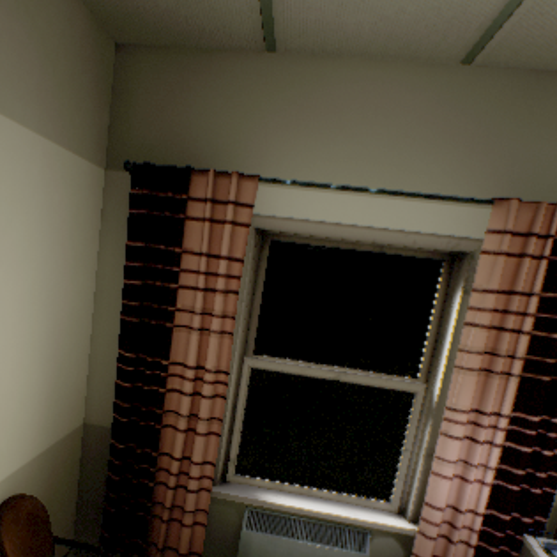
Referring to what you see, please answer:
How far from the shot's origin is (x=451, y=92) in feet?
11.3

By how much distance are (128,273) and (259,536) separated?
183 cm

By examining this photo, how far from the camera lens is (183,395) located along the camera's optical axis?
331cm

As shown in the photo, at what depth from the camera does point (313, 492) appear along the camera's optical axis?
3.58 meters

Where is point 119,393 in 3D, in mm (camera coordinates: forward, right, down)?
(3361, -993, 712)

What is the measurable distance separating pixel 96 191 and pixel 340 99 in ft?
4.79

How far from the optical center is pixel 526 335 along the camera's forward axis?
3261 mm

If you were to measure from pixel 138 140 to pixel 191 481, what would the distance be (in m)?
2.08

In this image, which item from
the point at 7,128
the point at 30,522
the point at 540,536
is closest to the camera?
the point at 7,128

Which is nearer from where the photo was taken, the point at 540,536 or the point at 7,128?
the point at 7,128

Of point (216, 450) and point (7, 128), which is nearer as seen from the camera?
point (7, 128)

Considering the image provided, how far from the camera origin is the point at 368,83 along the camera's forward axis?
11.4ft

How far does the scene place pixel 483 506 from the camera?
10.7 ft

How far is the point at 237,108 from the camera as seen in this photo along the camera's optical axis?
11.4ft

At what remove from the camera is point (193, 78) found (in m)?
3.48

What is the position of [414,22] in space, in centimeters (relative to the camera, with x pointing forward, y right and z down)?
(295, 56, -110)

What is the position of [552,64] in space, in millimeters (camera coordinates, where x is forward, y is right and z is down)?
(3331, 1298, -993)

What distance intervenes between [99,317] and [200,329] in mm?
696

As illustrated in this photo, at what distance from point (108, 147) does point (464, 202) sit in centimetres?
202

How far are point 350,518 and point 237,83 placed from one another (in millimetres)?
2631

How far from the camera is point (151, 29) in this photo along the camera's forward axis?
3.23 metres

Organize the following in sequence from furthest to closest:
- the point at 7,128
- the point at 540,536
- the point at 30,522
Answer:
the point at 540,536 → the point at 30,522 → the point at 7,128

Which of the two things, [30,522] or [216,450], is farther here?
[216,450]
